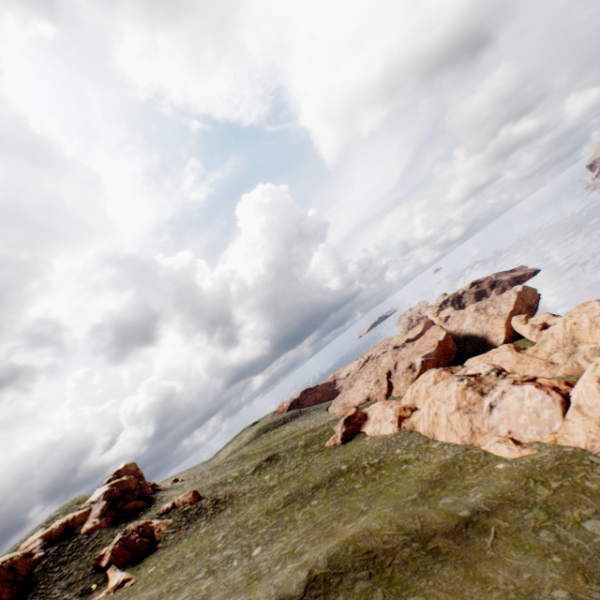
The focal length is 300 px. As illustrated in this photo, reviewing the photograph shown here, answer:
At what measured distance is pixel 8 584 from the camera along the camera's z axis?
32.9 m

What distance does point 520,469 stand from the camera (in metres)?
23.3

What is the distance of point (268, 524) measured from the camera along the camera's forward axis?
31359 mm

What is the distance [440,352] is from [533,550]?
208 ft

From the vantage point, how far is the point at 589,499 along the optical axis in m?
17.4

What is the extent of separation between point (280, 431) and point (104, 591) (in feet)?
168

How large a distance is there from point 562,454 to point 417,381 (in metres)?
30.7

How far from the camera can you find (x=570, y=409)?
26.0 meters

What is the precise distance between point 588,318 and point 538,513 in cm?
4073

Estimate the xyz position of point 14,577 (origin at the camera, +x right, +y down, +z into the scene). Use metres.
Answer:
(-31.91, 30.96, 33.53)

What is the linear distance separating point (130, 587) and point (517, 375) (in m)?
45.1

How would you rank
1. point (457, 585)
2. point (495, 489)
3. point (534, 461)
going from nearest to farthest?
point (457, 585) < point (495, 489) < point (534, 461)

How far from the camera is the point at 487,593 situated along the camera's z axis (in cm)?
1345

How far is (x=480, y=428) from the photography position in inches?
1255

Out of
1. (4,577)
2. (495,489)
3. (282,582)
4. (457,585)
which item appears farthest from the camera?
(4,577)

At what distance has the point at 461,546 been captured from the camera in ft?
55.2

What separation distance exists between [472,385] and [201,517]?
37524mm

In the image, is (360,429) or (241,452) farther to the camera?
(241,452)

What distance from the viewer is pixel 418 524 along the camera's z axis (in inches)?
774

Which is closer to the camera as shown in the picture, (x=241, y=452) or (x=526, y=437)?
(x=526, y=437)

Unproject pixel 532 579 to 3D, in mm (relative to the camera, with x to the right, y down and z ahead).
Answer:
(10381, 12520, 13422)

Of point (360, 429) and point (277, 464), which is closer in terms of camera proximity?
point (277, 464)

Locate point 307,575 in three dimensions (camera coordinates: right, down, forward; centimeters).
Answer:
(40, 1578, 1720)
